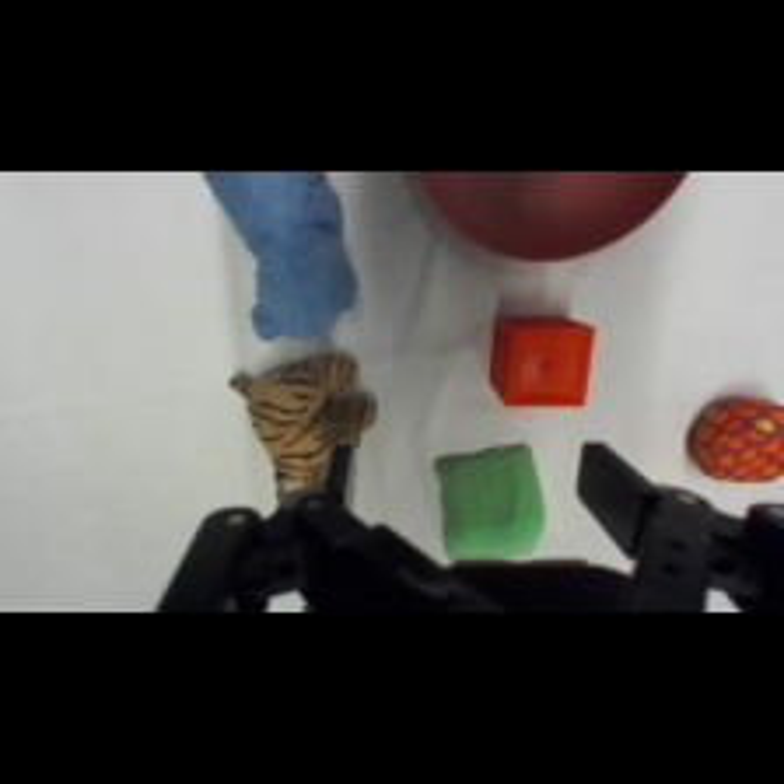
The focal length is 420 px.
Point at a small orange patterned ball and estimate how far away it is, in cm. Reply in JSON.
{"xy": [740, 439], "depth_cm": 31.5}
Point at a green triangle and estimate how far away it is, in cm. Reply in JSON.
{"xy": [488, 502], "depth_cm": 33.8}
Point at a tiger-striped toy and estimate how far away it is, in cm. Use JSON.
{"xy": [306, 418], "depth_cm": 29.7}
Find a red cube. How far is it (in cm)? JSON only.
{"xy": [540, 358], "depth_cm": 29.0}
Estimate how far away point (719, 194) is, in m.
0.304
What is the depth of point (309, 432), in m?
0.300
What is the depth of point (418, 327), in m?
0.335
